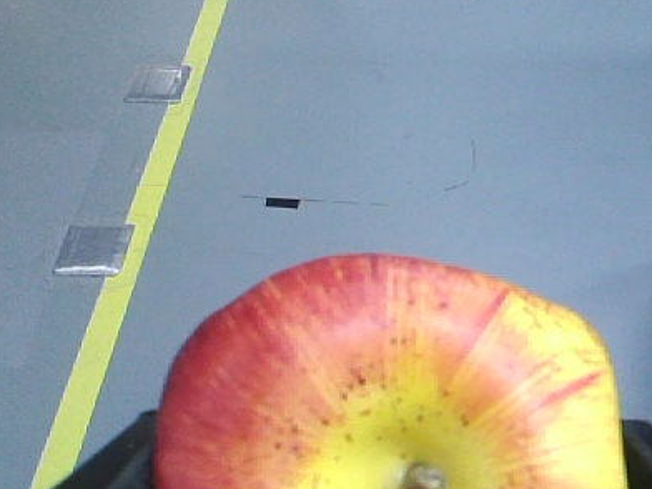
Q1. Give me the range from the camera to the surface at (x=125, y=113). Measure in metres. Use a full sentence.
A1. The range from the camera to the surface at (x=125, y=113) is 1.72 meters.

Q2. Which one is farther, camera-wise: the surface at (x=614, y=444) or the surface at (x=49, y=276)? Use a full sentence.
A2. Checking the surface at (x=614, y=444) against the surface at (x=49, y=276), the farther from the camera turns out to be the surface at (x=49, y=276).

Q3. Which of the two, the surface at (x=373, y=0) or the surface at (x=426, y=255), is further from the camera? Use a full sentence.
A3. Seen from the camera, of the surface at (x=373, y=0) and the surface at (x=426, y=255) the further one is the surface at (x=373, y=0).

